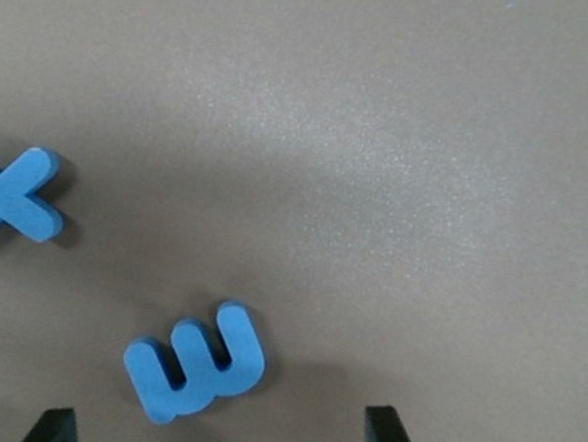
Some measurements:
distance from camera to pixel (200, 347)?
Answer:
17.3 cm.
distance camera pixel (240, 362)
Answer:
Pixel (240, 362) sits about 17.5 cm away.
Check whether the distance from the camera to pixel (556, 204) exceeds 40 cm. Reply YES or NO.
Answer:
NO.
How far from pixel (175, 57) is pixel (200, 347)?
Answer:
approx 8.2 cm
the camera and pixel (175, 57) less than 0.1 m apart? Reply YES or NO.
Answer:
NO.
